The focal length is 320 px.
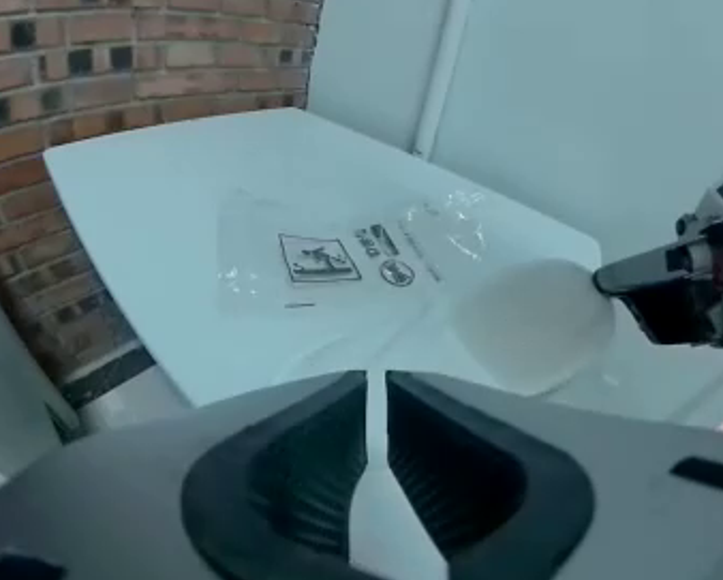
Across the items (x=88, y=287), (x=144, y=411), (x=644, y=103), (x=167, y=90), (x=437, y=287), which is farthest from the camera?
(x=144, y=411)

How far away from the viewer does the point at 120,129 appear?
0.507 m

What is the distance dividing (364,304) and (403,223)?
17.2 cm

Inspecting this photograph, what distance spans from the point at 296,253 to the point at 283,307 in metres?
0.078

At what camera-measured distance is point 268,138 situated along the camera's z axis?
581 mm

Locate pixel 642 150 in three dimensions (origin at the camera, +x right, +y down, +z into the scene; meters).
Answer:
(0.529, -0.235, 0.443)

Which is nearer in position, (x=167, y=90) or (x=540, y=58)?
(x=540, y=58)

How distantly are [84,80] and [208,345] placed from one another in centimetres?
57.3

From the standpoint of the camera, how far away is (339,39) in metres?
0.679

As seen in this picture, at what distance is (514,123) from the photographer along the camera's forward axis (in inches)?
22.13

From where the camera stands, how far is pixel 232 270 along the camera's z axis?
303mm

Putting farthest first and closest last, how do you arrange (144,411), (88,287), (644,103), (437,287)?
(144,411), (88,287), (644,103), (437,287)

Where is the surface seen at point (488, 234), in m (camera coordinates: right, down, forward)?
(0.194, -0.080, 0.463)

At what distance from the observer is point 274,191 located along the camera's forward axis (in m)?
0.429

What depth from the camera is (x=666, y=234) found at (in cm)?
48.5

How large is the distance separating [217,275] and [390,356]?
17.5 centimetres

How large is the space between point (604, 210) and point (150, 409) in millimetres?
1280

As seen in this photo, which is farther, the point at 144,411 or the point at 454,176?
the point at 144,411

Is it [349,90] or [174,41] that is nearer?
[174,41]

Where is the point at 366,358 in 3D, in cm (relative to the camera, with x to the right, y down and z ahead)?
(0.4, 5.6, 26.4)

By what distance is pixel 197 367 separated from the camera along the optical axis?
8.91 inches

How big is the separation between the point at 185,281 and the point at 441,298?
25.2 centimetres

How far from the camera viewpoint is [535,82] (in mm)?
495
